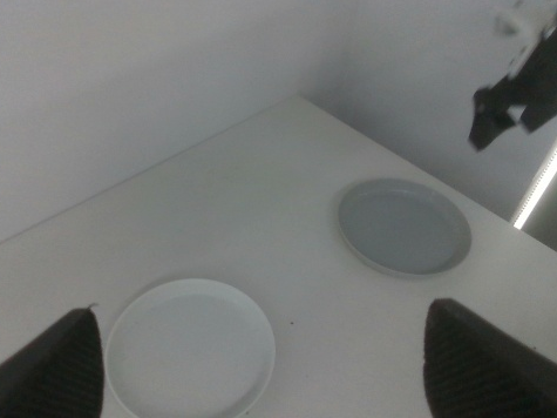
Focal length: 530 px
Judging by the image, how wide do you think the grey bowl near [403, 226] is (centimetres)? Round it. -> Approx. 18 centimetres.
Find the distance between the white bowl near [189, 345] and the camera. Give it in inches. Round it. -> Approx. 24 inches.
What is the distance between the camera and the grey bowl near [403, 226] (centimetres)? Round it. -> Approx. 75 centimetres.
